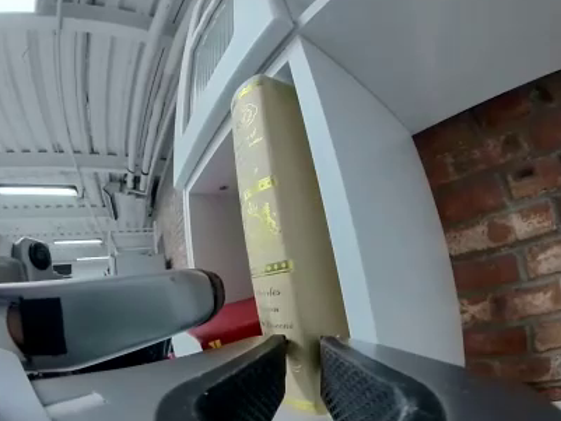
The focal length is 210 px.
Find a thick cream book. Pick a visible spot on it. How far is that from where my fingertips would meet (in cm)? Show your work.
Where the fingertips would meet: at (291, 328), depth: about 10.7 cm
Thick cream book: at (283, 216), depth: about 10.4 cm
Forward = object depth - fingertip depth = 10.4 - 10.7 = -0.3 cm
Right of the fingertips: about -0.3 cm
Down from the fingertips: about -5.9 cm
Straight-line distance = sqrt(forward^2 + right^2 + down^2) = sqrt((-0.3)^2 + (-0.3)^2 + (-5.9)^2) = 5.9 cm
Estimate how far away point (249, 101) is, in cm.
11.7
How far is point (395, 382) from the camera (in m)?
0.048
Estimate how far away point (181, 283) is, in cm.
6.2
